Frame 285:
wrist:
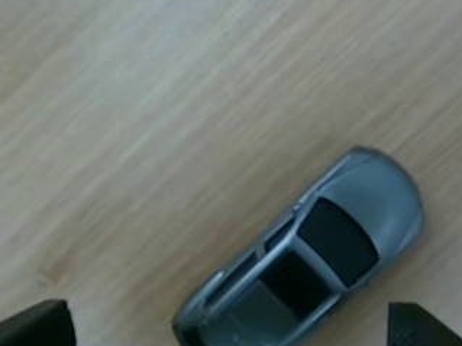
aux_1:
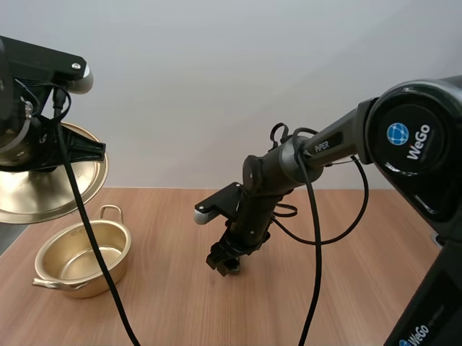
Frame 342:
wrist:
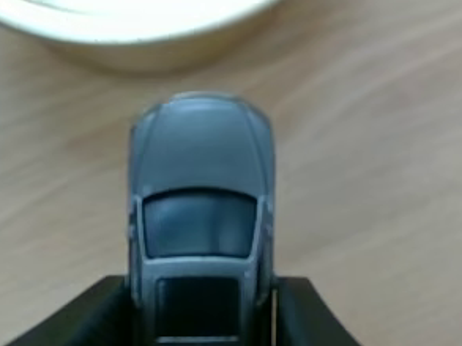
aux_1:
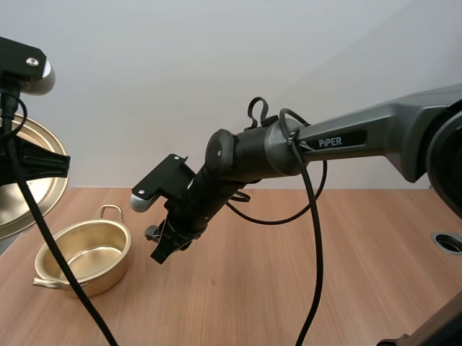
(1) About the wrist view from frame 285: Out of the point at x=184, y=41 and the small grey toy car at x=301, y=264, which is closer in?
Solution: That's the small grey toy car at x=301, y=264.
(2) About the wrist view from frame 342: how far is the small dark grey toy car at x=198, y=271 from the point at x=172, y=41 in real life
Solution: They're about 0.095 m apart.
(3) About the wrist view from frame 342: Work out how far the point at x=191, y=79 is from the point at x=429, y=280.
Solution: Estimated: 0.122 m.
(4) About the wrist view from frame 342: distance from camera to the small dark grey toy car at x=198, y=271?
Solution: I'd estimate 0.106 m.
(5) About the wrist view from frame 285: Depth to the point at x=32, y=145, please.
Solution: 0.152 m or so.
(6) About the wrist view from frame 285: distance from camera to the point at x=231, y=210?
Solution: 0.146 m or so.
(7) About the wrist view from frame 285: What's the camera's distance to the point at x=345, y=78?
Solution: I'd estimate 0.142 m.
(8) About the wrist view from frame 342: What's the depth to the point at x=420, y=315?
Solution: Roughly 0.225 m.
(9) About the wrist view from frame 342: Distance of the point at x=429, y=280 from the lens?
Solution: About 0.227 m.
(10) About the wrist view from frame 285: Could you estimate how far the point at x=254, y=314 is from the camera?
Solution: Somewhere near 0.124 m.
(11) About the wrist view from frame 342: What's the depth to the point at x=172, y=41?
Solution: Close to 0.182 m.
